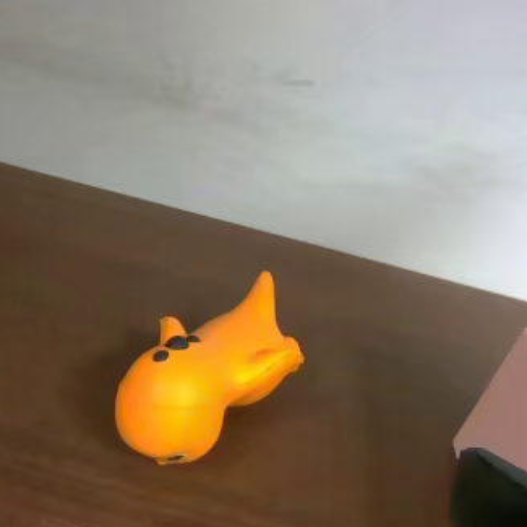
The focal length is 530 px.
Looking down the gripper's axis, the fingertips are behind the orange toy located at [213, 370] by 0.177 metres.
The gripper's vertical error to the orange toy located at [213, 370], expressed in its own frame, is 0.098 metres down.
